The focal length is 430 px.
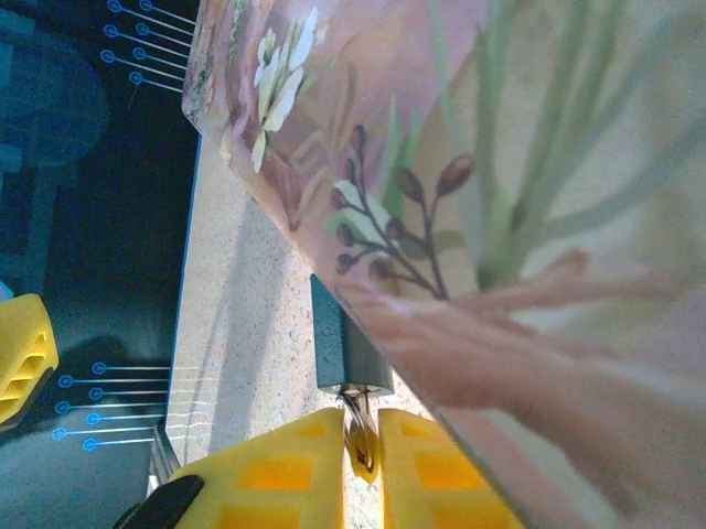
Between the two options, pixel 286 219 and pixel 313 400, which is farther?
pixel 313 400

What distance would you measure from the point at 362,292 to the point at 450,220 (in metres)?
0.016

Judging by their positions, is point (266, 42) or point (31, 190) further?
point (31, 190)

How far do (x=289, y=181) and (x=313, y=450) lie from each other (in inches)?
1.81

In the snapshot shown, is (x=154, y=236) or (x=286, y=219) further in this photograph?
(x=154, y=236)

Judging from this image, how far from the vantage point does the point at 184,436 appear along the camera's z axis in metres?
0.491

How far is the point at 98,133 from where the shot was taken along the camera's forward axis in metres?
0.614

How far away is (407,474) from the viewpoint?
6.4 centimetres

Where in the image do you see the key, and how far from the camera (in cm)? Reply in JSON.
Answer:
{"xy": [360, 446], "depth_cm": 8.6}

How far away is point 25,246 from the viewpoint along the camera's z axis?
57.4 cm

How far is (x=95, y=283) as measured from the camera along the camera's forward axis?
61.7 cm

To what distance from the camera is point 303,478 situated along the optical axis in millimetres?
65

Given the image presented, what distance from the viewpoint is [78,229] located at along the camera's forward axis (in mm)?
605

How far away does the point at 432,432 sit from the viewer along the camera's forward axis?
7.7cm

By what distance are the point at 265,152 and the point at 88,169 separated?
25.34 inches

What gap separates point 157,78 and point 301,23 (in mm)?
686

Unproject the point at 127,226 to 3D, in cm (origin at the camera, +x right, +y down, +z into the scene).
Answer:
(-33.7, -6.3, 63.7)

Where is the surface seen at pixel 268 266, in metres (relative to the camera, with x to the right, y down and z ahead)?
(-0.064, -0.002, 0.323)
